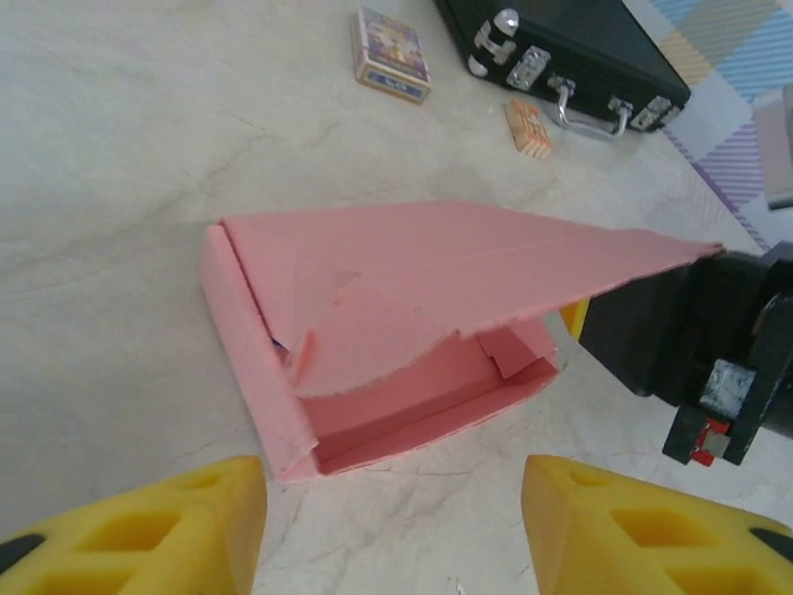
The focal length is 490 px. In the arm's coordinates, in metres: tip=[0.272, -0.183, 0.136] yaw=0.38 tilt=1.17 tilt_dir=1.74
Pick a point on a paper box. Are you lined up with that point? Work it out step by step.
Paper box: pixel (381, 329)
Spot straight below the gripper: (248, 575)
Offset right in the picture ≈ -0.004 m
Offset up in the picture ≈ 0.033 m
Picture right, in the arm's axes = (cos(yaw), sin(yaw)) = (cos(0.38), sin(0.38)) = (0.929, 0.371)
Picture up, in the arm's axes = (-sin(yaw), cos(yaw)) = (-0.371, 0.929)
Move = offset right × picture right + offset up × picture up = -0.004 × (0.929, 0.371) + 0.033 × (-0.371, 0.929) = (-0.016, 0.029) m
Target = tip + move = (0.272, -0.183) + (-0.016, 0.029) = (0.256, -0.154) m
Distance to move = √((-0.016)² + 0.029²) = 0.033 m
Lined up (within 0.02 m)? 0.033 ≥ 0.02, so no
